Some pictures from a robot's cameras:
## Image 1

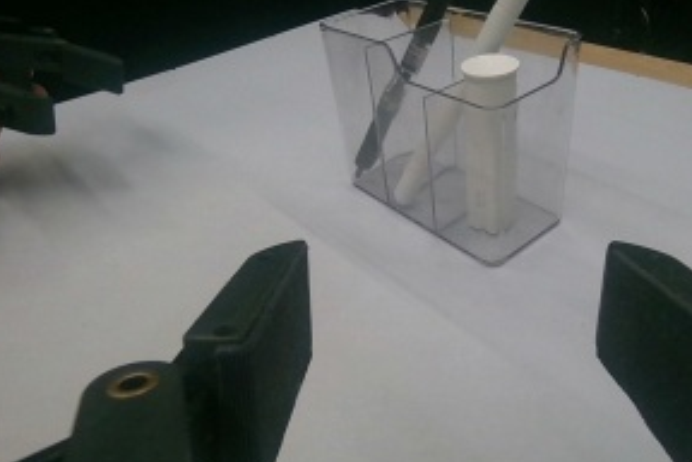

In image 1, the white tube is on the right.
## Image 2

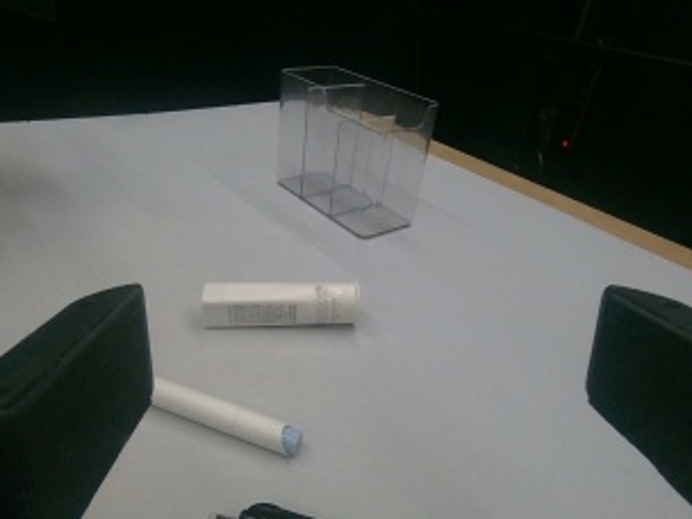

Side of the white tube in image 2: left.
